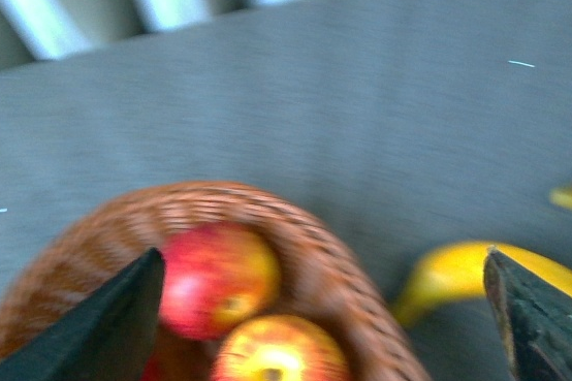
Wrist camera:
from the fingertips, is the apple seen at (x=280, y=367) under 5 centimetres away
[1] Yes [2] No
2
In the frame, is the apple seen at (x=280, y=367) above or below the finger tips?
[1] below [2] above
1
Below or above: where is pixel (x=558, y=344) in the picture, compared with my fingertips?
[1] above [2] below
2
